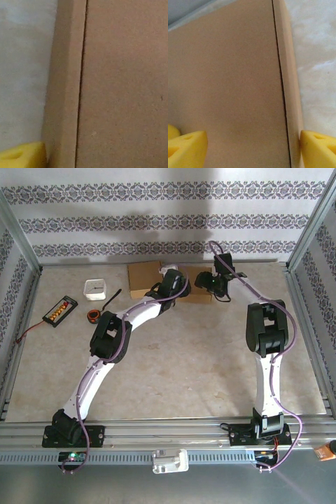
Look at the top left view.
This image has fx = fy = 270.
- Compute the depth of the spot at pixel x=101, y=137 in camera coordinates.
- approximately 8.8 centimetres
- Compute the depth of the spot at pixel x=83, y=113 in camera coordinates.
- approximately 8.9 centimetres
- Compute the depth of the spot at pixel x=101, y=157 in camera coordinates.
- approximately 8.6 centimetres
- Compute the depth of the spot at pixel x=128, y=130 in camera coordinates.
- approximately 9.2 centimetres
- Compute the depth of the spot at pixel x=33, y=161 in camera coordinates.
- approximately 8.4 centimetres
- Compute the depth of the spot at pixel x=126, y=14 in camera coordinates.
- approximately 11.0 centimetres
